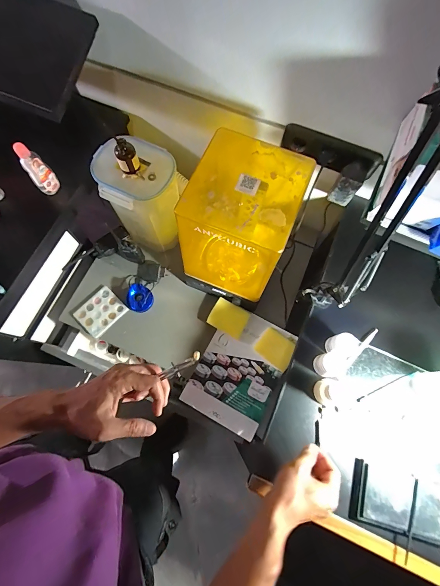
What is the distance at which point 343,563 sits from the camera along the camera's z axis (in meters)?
0.831

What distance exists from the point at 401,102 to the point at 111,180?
608 mm

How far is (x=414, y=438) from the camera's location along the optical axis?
541 millimetres

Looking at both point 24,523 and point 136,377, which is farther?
point 136,377

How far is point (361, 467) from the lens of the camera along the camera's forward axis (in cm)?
51.4

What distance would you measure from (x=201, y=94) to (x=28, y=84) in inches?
14.41

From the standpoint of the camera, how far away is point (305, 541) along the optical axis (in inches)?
35.17

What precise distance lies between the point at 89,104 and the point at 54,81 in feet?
0.596

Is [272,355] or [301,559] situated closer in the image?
[272,355]

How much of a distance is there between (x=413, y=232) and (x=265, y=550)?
1.700 feet

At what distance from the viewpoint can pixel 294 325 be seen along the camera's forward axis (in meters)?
0.803

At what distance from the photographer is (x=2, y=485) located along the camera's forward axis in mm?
338

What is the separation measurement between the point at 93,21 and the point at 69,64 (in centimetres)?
8.9

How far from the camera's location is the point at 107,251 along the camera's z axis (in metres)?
0.813

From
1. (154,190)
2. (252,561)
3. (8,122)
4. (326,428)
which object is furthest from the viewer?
(8,122)

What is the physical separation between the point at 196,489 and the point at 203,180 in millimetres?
1303

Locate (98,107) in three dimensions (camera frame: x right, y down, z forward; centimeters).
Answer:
(-33.1, -50.7, 76.8)

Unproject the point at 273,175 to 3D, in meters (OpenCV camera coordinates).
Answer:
(0.098, -0.215, 0.515)

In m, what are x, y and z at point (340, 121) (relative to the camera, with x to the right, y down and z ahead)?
(0.256, -0.363, 0.597)

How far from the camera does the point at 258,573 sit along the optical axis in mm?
341

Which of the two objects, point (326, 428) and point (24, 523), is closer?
point (24, 523)

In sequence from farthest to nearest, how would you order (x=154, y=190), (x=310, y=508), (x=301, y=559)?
(x=301, y=559), (x=154, y=190), (x=310, y=508)

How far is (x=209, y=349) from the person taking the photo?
765 millimetres
